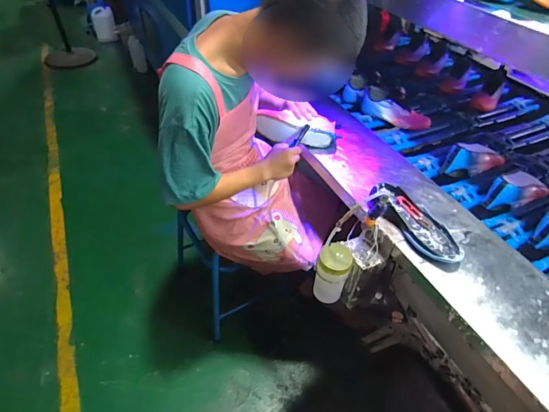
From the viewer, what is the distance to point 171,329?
54.90 inches

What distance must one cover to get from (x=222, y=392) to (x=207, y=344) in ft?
0.599

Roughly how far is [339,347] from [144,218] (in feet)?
3.802

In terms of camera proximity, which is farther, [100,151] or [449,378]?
[100,151]

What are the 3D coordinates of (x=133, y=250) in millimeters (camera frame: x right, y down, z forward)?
(-681, 214, 1709)

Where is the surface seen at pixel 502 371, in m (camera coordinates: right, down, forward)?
(0.393, 0.287, 0.608)

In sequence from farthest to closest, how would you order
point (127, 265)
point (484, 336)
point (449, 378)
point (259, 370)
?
1. point (127, 265)
2. point (259, 370)
3. point (449, 378)
4. point (484, 336)

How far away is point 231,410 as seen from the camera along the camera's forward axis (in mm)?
1239

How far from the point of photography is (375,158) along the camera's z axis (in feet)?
3.314

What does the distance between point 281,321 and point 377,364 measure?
0.416 meters

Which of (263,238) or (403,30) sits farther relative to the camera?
(403,30)

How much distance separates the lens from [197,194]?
32.99 inches

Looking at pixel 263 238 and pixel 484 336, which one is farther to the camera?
pixel 263 238

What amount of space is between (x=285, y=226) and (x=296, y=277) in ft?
1.728

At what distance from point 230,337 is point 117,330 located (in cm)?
44.4

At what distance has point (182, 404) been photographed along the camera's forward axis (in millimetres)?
1236

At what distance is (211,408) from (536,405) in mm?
1012

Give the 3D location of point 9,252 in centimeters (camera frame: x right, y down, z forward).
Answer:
(-119.5, 21.1, 160.5)

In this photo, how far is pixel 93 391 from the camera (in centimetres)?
121.8

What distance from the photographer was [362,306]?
142.3cm

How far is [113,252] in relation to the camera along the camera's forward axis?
5.561 ft

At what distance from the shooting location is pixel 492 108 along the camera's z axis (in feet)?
4.624

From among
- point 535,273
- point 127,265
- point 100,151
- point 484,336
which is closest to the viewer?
point 484,336
